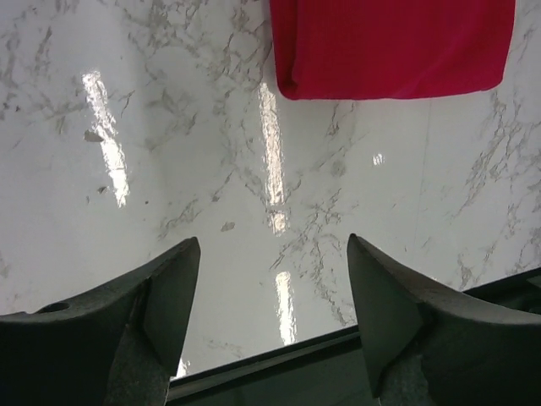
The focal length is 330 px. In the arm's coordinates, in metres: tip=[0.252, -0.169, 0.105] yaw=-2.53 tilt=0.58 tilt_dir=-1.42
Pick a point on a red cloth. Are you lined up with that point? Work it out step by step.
Red cloth: at (357, 50)
Spot straight below the gripper: (236, 185)
Error right in the image ≈ 0.068 m
Error up in the image ≈ 0.085 m
Image right, in the arm's axes = (cos(yaw), sin(yaw)) = (cos(-2.53), sin(-2.53)) = (-0.819, -0.574)
Image up, in the arm's axes = (-sin(yaw), cos(yaw)) = (0.574, -0.819)
Move = error right × image right + error up × image up = 0.068 × (-0.819, -0.574) + 0.085 × (0.574, -0.819) = (-0.007, -0.109) m
Goal = tip + move = (0.252, -0.169) + (-0.007, -0.109) = (0.245, -0.278) m
Distance to move = √((-0.007)² + (-0.109)²) = 0.109 m
Lined up (within 0.02 m)? 0.109 ≥ 0.02, so no
